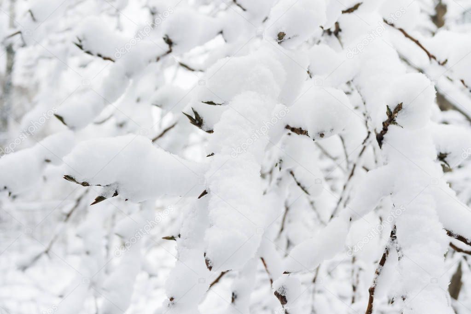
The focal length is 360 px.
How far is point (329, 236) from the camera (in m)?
0.361
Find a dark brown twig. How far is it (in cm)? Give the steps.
Pixel: (416, 43)
Endpoints: (383, 19), (444, 64)
Apparent size = √((444 − 383)² + (64 − 19)²) = 76 px
True size ≈ 9.4 cm
Depth = focal length × true size / apparent size = 360 × 9.4 / 76 = 44.5 cm
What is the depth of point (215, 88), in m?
0.292
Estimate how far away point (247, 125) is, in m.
0.278
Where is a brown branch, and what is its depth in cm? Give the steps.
Pixel: (351, 176)
Endpoints: (331, 219), (369, 131)
Apparent size = √((369 − 331)² + (219 − 131)²) = 96 px
True size ≈ 13.8 cm
Depth = focal length × true size / apparent size = 360 × 13.8 / 96 = 51.8 cm
